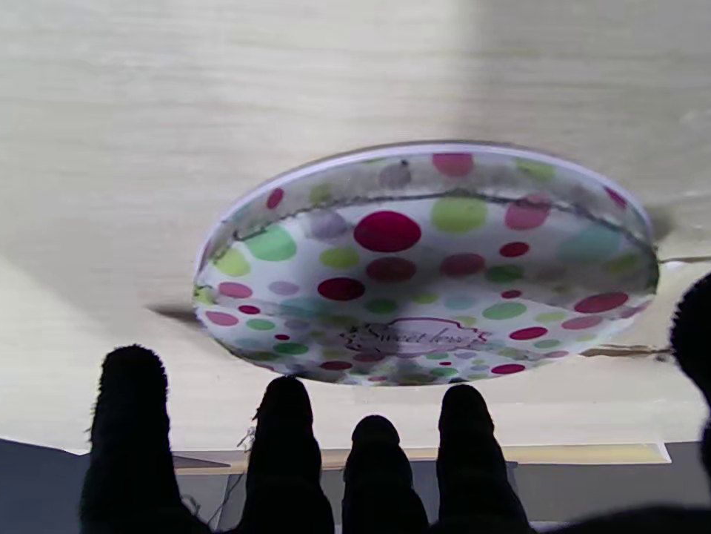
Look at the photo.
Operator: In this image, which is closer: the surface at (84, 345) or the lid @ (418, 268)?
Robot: lid @ (418, 268)
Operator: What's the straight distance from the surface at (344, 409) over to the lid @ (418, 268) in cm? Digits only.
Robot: 23.3
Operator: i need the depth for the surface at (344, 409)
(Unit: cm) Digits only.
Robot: 28.5
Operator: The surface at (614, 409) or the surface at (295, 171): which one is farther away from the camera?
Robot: surface at (614, 409)
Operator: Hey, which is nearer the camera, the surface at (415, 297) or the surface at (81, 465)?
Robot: surface at (415, 297)
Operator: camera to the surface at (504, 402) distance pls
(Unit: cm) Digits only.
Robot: 26.8
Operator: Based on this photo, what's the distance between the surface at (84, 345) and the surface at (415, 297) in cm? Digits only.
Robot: 16.1
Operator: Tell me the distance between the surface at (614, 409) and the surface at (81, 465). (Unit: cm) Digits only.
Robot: 57.6
